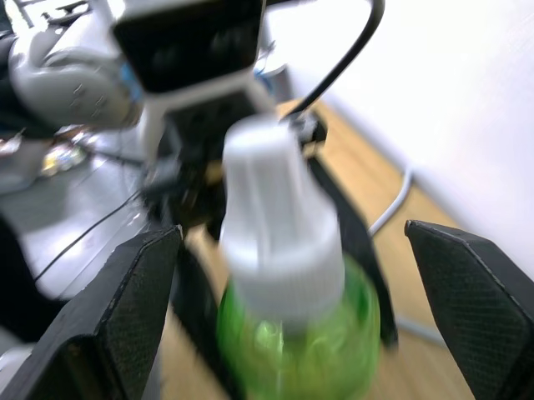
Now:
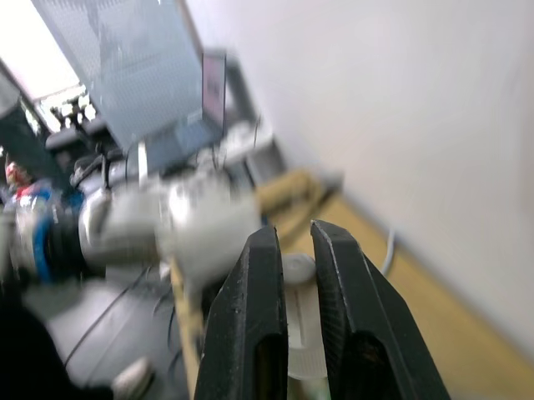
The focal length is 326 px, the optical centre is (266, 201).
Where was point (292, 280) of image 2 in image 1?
moved
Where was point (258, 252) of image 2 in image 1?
on the gripper
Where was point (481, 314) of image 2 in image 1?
hidden
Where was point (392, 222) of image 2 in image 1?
[410, 159]
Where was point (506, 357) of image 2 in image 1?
hidden
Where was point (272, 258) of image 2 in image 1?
on the gripper
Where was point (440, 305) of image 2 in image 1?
hidden
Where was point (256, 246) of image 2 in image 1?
on the gripper
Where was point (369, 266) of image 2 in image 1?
on the gripper
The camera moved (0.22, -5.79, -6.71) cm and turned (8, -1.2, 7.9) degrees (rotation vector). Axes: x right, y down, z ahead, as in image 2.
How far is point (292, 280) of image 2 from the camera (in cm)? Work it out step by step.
In image 1: it moved, so can't triangulate
Depth by eye ≈ 9.3 cm
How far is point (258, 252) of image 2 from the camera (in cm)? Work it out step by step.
In image 1: it moves with the camera, so can't triangulate
Depth by eye ≈ 7.8 cm
